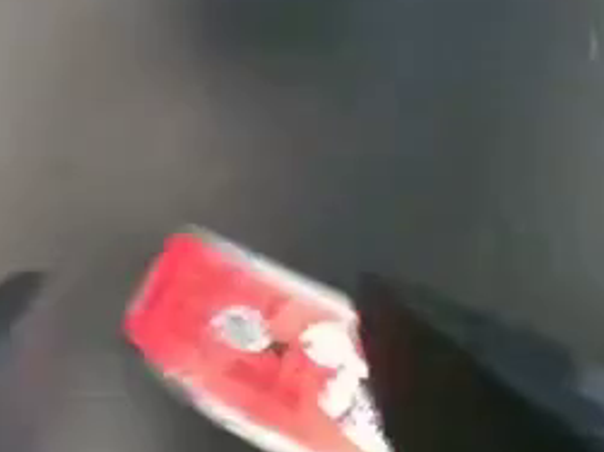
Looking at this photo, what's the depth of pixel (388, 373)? ~10.0 centimetres
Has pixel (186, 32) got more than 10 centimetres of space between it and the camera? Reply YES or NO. YES
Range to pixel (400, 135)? ~27.0 centimetres
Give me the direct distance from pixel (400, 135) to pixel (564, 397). ~20.0 centimetres
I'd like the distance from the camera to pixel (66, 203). ~24.5 centimetres
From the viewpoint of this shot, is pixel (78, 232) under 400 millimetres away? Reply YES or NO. YES
